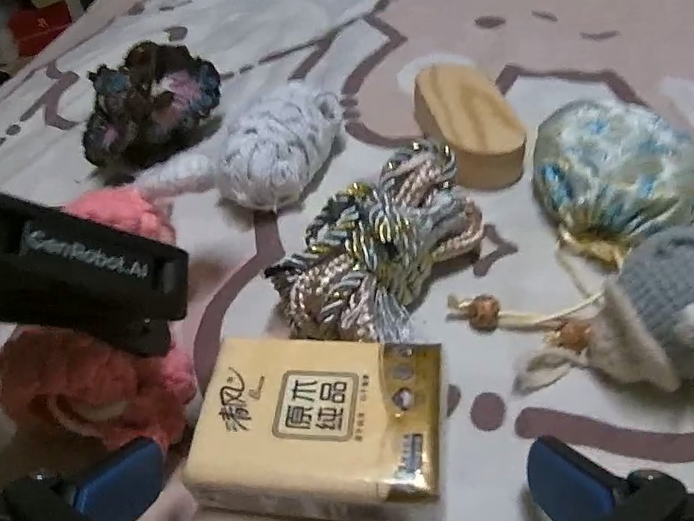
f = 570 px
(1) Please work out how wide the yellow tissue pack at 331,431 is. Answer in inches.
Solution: Roughly 2.7 in.
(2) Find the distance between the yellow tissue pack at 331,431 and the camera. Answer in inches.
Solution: Roughly 6.0 in.
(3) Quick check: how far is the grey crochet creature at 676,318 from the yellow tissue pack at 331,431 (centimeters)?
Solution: Roughly 10.7 cm.
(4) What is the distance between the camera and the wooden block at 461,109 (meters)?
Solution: Roughly 0.273 m.
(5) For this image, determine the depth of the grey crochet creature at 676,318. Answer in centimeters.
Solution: Roughly 14.9 cm.
